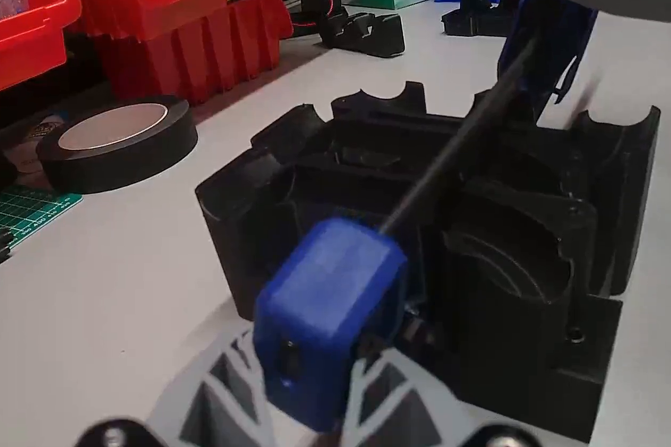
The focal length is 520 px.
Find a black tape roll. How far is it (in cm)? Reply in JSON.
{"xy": [114, 147], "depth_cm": 32.4}
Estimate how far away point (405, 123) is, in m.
0.176
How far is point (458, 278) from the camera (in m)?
0.135
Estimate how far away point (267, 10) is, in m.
0.470
